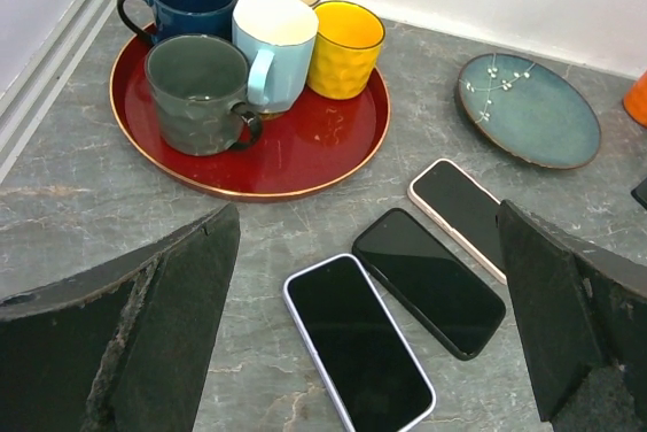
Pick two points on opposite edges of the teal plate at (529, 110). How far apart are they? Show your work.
Physical size ≈ 20.9 cm
Edge pixels: (461, 70), (597, 152)
Size in the image = √((597 - 461)² + (152 - 70)²) = 159 px
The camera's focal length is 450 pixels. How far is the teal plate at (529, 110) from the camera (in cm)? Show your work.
Depth = focal length · physical size / size in the image = 450 · 20.9 / 159 = 59.2 cm
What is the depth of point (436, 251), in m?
0.448
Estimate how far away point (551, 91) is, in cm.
66.3
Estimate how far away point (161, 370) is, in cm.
9.5
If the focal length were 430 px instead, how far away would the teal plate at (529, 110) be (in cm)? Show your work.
Depth = focal length · physical size / size in the image = 430 · 20.9 / 159 = 56.5 cm
